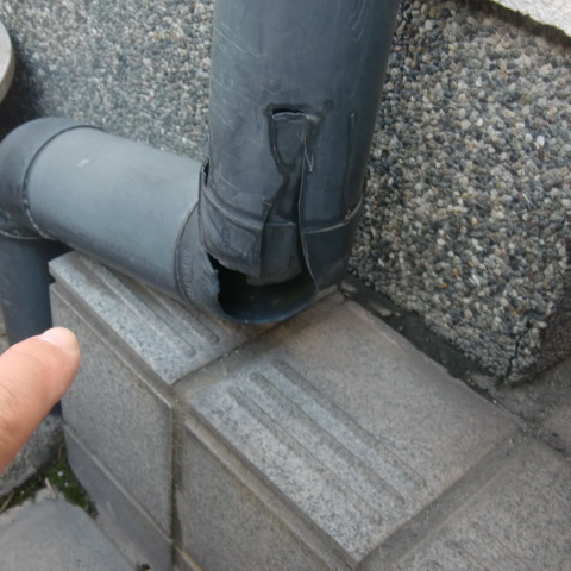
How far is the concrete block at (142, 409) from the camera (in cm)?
67.2
